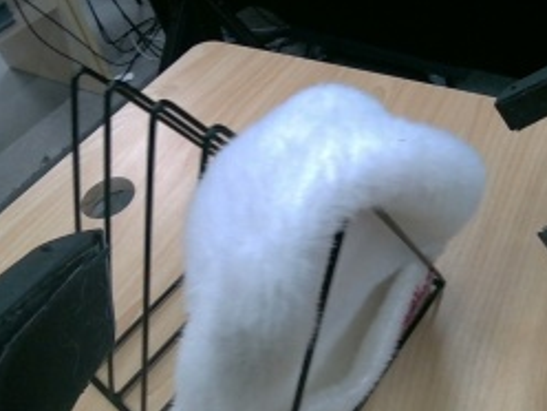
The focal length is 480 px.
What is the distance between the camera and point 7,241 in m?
0.413

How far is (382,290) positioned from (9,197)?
1383 mm

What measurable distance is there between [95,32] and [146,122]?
5.555 ft

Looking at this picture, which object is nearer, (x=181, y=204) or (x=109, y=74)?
(x=181, y=204)

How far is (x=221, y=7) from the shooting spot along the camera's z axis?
1396mm

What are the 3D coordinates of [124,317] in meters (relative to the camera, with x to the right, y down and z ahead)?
(-0.107, 0.080, 0.344)

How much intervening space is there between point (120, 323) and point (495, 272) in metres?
0.262

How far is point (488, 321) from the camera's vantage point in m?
0.297

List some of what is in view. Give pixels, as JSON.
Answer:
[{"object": "hat", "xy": [312, 241]}]

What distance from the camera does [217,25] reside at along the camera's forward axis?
1.457 meters

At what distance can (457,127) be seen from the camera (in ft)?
1.370

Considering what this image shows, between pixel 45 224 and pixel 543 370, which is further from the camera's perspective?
pixel 45 224

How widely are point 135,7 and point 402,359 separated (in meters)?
2.089

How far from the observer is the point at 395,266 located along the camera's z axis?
9.49 inches

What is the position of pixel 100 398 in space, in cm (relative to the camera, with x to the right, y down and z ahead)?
(-11.1, 12.4, 30.5)

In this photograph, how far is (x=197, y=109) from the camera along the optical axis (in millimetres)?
497

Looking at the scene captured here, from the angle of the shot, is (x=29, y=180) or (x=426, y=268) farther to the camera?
(x=29, y=180)

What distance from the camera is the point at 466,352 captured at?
0.287m
